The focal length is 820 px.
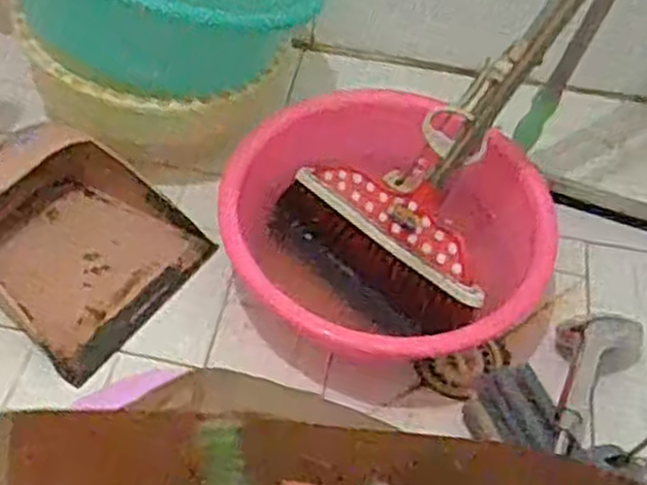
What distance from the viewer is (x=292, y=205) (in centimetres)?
107.3

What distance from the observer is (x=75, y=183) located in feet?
3.748

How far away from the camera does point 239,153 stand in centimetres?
102.0

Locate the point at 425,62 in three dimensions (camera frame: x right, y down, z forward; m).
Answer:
(0.170, -0.300, 1.366)

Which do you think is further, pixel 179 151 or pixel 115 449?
pixel 179 151

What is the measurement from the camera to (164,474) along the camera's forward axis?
21.90 inches

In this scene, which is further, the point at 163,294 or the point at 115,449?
the point at 163,294

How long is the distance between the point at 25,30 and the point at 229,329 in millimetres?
484

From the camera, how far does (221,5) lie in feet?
3.627

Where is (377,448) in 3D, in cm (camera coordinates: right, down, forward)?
(3.9, 14.9, 59.2)

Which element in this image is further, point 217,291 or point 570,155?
point 570,155

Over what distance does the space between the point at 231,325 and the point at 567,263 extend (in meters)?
0.491

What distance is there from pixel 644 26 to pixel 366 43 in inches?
18.19

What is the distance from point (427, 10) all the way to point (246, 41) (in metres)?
0.367

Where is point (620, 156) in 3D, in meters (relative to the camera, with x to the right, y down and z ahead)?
(0.465, -0.135, 1.302)

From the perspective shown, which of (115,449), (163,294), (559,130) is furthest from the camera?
(559,130)

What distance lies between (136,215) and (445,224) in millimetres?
437

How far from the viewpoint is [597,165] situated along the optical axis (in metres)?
1.287

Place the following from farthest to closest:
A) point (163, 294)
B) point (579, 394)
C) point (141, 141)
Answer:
1. point (141, 141)
2. point (163, 294)
3. point (579, 394)

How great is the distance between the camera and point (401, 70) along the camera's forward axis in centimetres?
137.8

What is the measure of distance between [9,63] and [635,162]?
0.960 m

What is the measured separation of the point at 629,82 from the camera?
4.663ft

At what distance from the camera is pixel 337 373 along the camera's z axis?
1005 mm
